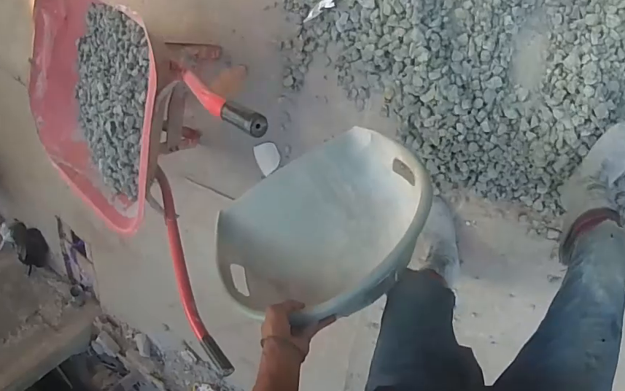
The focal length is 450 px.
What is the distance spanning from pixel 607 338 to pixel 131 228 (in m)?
1.137

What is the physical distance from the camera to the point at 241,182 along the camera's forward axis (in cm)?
159.8

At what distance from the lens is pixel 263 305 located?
774 mm

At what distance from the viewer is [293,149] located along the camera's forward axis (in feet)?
4.806

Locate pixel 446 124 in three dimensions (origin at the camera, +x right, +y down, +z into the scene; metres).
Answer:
(0.328, -0.173, 1.056)

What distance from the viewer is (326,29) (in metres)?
1.223

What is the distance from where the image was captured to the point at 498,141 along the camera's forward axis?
3.396 feet

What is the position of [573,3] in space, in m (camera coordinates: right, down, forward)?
(0.586, -0.445, 0.837)

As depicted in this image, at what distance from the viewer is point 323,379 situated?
5.960 feet

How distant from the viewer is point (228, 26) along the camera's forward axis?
4.733ft

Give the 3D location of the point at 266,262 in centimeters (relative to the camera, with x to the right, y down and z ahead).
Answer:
(-9.6, 13.1, 88.5)

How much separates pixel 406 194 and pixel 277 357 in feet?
1.388

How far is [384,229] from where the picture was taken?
84.9 centimetres

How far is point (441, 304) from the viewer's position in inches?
31.01
